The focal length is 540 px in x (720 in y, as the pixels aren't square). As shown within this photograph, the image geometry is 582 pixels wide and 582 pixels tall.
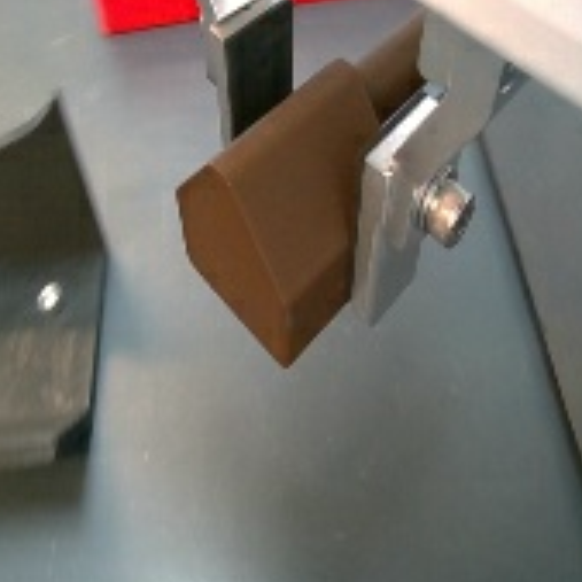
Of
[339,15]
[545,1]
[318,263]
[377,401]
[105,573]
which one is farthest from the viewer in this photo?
[339,15]

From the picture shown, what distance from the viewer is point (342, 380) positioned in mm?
243

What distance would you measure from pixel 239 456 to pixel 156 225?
11.3cm

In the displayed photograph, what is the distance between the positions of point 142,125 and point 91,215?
0.083 metres

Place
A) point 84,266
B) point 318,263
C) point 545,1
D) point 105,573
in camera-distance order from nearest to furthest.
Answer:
point 545,1
point 318,263
point 105,573
point 84,266

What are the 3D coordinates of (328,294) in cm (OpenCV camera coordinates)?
(0.9, 0.1, 12.6)

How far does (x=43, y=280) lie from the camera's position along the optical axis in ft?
0.867

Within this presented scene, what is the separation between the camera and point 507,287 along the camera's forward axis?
266 mm

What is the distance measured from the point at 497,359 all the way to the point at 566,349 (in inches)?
1.13

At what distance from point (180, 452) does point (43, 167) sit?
0.112 m

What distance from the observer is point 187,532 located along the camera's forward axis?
212 millimetres

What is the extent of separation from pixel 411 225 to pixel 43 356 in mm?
194

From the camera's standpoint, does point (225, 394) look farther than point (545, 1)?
Yes

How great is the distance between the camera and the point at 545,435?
0.748 feet

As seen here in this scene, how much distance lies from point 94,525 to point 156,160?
163 millimetres

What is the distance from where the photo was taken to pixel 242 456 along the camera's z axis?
0.227 metres

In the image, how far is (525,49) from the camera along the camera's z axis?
6.5 cm

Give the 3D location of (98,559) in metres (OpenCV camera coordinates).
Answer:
(-0.076, 0.080, 0.207)

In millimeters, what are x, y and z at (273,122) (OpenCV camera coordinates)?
(-4, -28, 119)

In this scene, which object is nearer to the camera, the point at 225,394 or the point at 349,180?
the point at 349,180

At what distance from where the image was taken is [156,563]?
8.13 inches

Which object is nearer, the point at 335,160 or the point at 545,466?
the point at 335,160

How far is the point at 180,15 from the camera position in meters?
0.374
